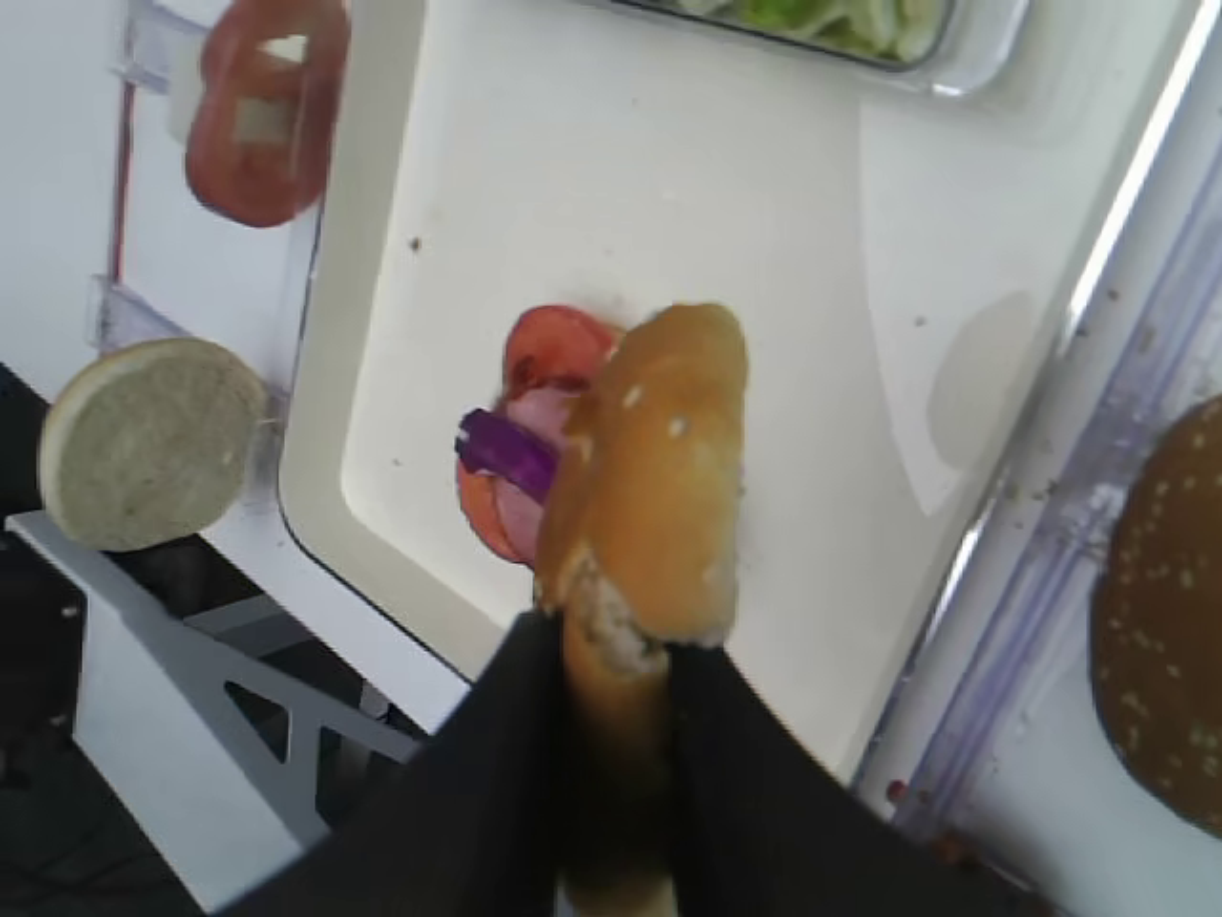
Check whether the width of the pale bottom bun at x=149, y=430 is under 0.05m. No.
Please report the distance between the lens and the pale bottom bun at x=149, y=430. 0.372m.
